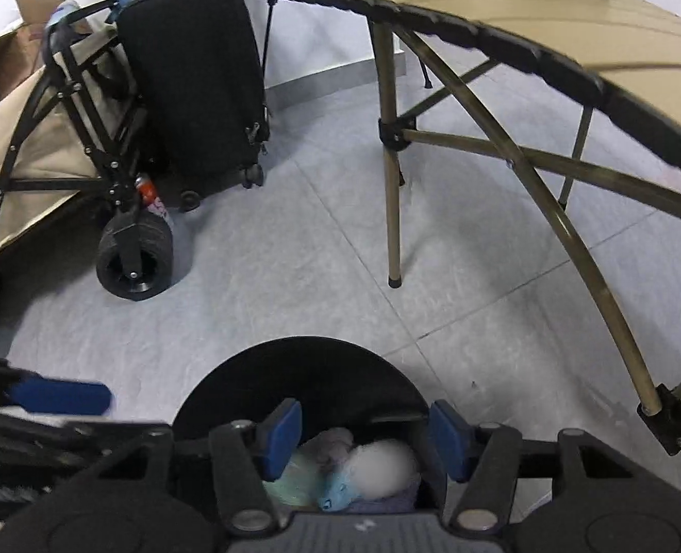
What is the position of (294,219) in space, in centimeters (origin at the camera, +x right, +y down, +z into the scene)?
(-10.0, -12.4, 82.9)

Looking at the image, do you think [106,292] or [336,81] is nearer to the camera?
[106,292]

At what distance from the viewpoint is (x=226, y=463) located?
0.239 feet

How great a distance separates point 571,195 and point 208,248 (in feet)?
2.72

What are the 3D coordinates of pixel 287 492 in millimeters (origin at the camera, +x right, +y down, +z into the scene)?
(-65, 245, 387)

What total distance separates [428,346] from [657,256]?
55.9 centimetres

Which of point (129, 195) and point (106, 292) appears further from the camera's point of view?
point (106, 292)

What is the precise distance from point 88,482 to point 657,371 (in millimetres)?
728

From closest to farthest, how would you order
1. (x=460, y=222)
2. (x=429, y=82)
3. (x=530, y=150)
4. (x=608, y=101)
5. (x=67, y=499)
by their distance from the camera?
1. (x=67, y=499)
2. (x=608, y=101)
3. (x=530, y=150)
4. (x=460, y=222)
5. (x=429, y=82)

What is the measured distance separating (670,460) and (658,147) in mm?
608

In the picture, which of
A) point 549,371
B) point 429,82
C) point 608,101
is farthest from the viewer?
point 429,82

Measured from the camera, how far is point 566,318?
1.876ft

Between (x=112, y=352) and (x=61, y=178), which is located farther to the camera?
(x=112, y=352)

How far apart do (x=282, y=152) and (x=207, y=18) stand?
460 mm

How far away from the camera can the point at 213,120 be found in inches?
30.21

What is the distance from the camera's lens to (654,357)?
0.49 m

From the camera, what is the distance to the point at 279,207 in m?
0.87

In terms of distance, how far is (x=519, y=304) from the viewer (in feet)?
1.99

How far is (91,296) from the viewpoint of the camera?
80.4 centimetres

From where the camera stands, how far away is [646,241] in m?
0.64

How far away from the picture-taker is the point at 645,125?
7.9 cm

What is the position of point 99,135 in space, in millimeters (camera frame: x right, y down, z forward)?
(-409, -249, 527)

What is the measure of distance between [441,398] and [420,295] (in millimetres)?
190
